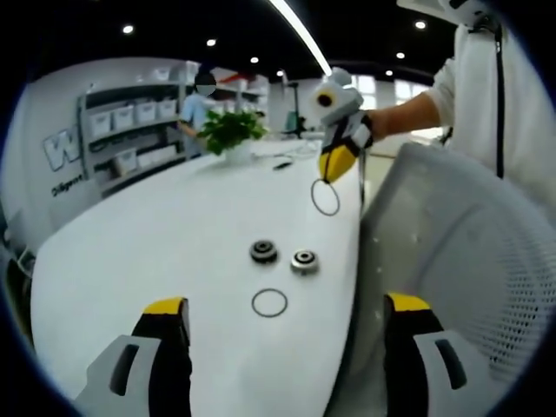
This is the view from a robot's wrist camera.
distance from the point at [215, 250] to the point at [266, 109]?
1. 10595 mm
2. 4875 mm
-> 2
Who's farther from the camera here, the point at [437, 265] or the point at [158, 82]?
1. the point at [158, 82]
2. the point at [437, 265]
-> 1
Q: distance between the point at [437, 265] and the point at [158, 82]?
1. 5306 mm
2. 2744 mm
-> 2
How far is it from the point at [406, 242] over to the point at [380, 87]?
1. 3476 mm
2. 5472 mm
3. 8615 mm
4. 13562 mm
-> 2
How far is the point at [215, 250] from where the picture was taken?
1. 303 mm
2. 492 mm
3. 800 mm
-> 1
